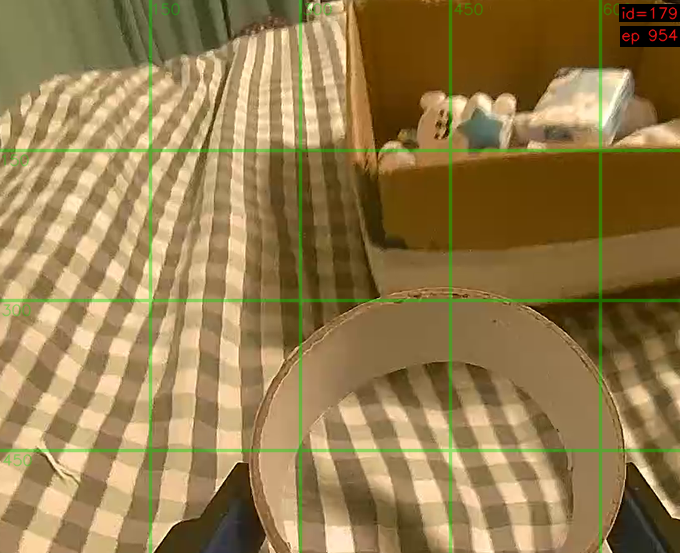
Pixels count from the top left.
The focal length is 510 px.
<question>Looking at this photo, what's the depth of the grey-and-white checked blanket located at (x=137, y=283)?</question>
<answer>0.24 m</answer>
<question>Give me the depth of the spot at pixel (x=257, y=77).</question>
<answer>0.43 m</answer>
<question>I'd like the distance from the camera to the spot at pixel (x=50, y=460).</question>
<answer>0.14 m</answer>
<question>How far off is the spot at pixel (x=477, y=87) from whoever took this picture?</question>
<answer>0.34 m</answer>
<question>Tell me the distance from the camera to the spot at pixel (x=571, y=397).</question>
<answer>0.12 m</answer>
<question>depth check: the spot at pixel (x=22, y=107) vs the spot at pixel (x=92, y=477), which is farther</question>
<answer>the spot at pixel (x=22, y=107)</answer>
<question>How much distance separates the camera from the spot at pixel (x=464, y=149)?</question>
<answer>0.30 m</answer>
